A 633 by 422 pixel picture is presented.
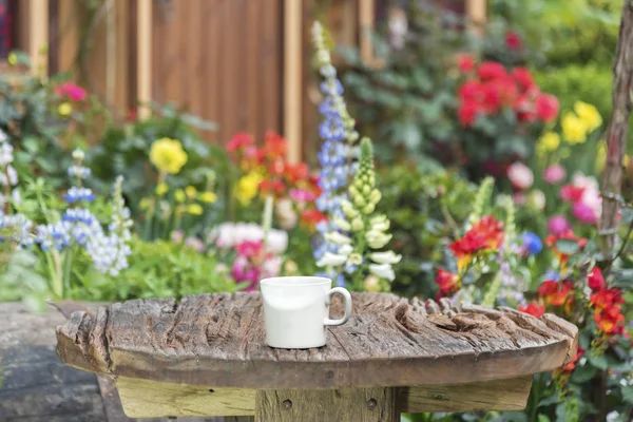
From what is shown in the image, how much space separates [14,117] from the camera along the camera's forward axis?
632cm

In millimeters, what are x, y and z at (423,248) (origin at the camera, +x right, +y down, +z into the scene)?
(457, 160, 6732)

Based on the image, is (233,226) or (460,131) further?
(460,131)

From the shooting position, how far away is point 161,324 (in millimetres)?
3027

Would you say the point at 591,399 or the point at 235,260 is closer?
the point at 591,399

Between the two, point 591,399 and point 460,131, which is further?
point 460,131

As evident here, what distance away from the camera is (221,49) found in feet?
33.1

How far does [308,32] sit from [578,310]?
6602 mm

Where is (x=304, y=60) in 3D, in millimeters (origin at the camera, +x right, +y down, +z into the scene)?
(-81, -1006, 10559)

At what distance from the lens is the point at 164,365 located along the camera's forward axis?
8.45ft

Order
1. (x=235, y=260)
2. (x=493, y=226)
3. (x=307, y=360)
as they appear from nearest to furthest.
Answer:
1. (x=307, y=360)
2. (x=493, y=226)
3. (x=235, y=260)

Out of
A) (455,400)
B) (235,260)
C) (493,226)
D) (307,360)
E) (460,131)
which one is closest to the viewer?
(307,360)

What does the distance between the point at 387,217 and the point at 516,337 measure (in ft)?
12.7

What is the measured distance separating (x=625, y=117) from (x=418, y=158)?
5.67 metres

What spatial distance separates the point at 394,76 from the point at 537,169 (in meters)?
1.30

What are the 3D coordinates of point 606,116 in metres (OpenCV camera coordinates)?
(2.06, -0.67, 11.21)

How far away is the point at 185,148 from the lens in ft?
24.9

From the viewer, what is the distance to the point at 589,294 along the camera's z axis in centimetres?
408

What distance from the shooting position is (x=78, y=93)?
22.8 feet

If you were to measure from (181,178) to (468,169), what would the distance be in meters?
3.28

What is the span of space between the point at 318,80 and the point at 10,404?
693 centimetres

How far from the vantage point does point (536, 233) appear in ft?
27.2

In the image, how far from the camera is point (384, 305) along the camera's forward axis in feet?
11.5
